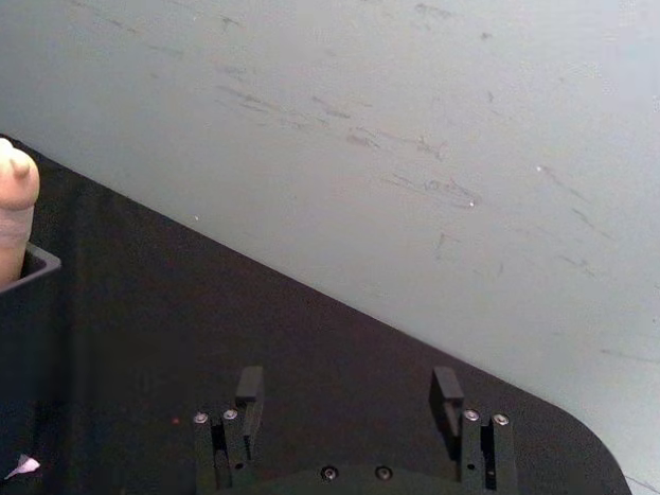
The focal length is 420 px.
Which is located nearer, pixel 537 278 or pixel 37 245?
pixel 37 245

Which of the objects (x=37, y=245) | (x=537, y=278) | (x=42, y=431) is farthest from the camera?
(x=537, y=278)

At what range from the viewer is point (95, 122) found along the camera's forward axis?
1.534 ft

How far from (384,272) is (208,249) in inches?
7.35

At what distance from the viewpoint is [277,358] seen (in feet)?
1.135

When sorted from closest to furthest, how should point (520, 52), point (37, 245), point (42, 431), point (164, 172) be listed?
point (42, 431) < point (520, 52) < point (37, 245) < point (164, 172)

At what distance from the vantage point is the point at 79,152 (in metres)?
0.488

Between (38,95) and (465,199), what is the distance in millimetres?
489

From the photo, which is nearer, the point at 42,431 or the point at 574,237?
the point at 42,431

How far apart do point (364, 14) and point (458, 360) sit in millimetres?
340

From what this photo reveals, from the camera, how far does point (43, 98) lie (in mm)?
476

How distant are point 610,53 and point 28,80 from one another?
58.4 centimetres

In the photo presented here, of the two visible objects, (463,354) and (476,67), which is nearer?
(476,67)

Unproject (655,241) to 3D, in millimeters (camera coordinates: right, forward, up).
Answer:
(277, 353, 5)

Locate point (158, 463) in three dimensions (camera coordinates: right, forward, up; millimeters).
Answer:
(-101, 242, -127)

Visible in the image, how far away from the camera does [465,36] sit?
340 millimetres

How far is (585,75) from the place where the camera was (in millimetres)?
326

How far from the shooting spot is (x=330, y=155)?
1.334ft

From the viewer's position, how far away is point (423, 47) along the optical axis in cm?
35.1

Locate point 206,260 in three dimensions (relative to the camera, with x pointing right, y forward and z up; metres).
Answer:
(-0.127, 0.425, -0.013)

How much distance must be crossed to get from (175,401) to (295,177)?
238 millimetres

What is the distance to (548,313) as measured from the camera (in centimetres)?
40.0

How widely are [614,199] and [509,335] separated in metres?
0.158
